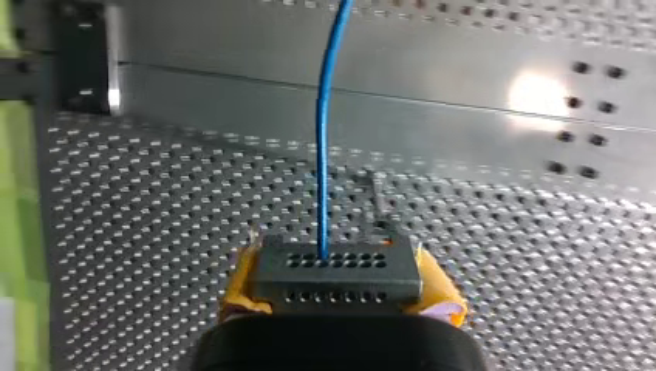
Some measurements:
Let me check the distance from the spot at [144, 180] to the spot at [184, 181]. In mm, please.
40 millimeters

What is the true 3D distance from the spot at [359, 121] to the spot at [379, 122]? In mm, please.
19 millimeters

Range to the spot at [379, 122]? In mm, please.
432 millimeters

please estimate depth for the spot at [359, 121]
In mm, please.
432 millimeters

From where this photo was taken, how far away is the spot at [607, 328]? In mm, please.
482 millimeters

Find the distance between the spot at [144, 180] and the camera. In mm, please.
460 millimeters

Checking: how far is the spot at [184, 181] from my camera right now? In mm, please.
458 millimeters

What's the camera depth reading for the spot at [169, 220]? In mm, please.
471 millimeters

